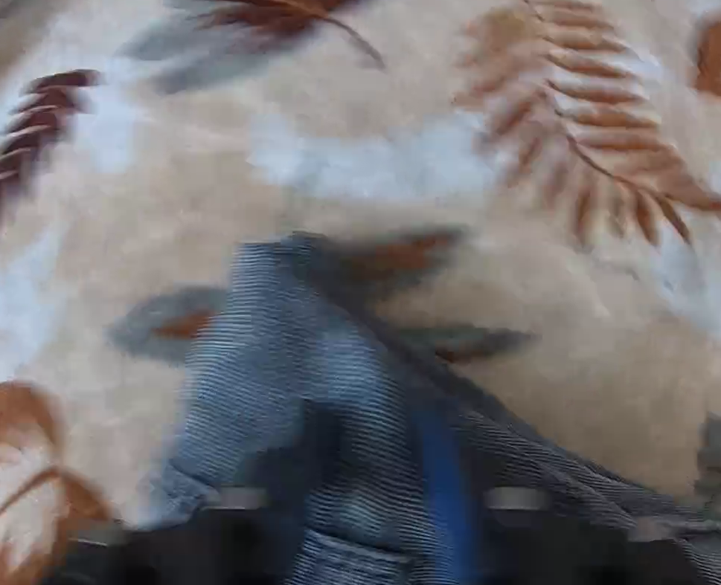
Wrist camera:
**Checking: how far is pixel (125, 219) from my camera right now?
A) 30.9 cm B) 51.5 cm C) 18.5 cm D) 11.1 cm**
C

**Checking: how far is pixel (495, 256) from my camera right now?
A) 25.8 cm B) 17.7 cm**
B

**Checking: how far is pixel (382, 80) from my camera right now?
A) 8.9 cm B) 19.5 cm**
B

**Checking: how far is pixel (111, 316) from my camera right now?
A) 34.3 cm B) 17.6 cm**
B

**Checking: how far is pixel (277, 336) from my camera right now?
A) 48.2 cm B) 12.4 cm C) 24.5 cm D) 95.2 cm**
B

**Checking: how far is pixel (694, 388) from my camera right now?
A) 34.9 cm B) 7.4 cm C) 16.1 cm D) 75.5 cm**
C

